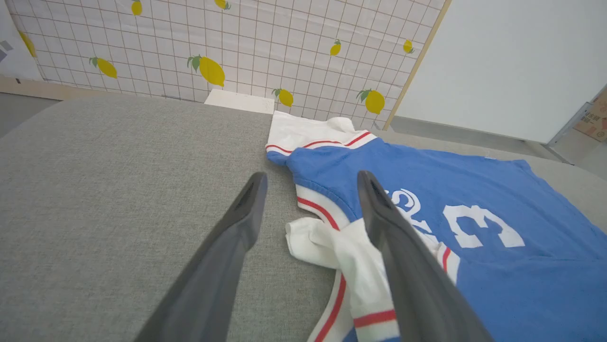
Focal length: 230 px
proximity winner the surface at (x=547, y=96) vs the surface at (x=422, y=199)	surface at (x=422, y=199)
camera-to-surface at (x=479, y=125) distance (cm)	114.9
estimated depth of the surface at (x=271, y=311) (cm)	15.4
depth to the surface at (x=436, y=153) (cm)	34.9
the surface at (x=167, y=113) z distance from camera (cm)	30.1
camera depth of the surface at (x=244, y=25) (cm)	66.1
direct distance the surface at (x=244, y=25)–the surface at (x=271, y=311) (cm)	71.9
